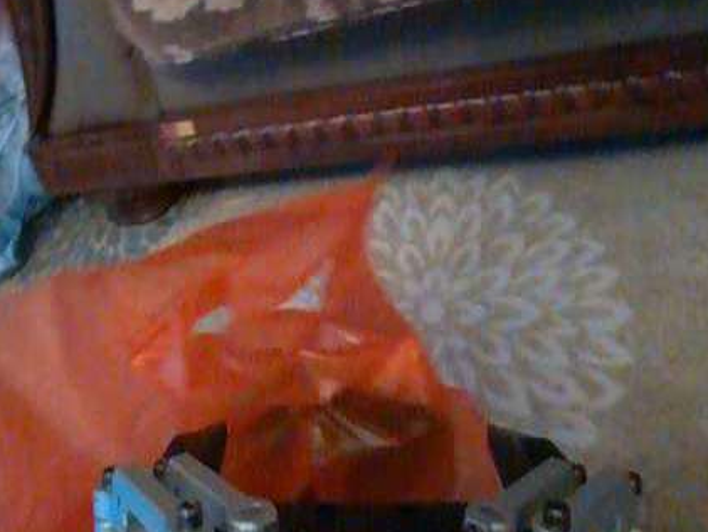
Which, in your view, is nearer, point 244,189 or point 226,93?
point 226,93

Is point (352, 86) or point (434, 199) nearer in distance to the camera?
point (352, 86)

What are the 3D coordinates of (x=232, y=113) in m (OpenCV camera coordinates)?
(-0.178, -0.167, 0.795)

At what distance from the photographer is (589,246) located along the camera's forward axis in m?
0.719

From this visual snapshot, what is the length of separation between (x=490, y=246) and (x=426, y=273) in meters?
0.091

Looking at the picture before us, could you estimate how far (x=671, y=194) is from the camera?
0.739 meters

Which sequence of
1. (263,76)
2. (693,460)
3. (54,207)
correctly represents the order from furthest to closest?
(54,207) > (263,76) > (693,460)

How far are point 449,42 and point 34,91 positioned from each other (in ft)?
2.059

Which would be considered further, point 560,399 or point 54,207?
point 54,207

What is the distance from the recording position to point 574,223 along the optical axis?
748 millimetres

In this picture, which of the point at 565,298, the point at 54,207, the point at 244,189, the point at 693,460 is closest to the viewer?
the point at 693,460

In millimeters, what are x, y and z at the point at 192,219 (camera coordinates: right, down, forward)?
(-282, -61, 943)

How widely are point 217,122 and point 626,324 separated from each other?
1.889 ft

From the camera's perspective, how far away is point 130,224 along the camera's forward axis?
0.973 m

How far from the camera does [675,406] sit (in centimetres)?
57.2

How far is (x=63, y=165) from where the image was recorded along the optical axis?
2.909 feet

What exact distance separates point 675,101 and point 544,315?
24.4 cm

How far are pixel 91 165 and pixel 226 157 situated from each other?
24.1 cm

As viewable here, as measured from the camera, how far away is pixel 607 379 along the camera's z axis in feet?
1.982

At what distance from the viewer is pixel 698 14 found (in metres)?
0.628

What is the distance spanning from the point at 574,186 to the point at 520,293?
0.570 ft

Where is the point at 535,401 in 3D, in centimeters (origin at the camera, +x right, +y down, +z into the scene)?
(19.6, 11.0, 60.8)

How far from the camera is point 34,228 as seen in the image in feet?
3.352
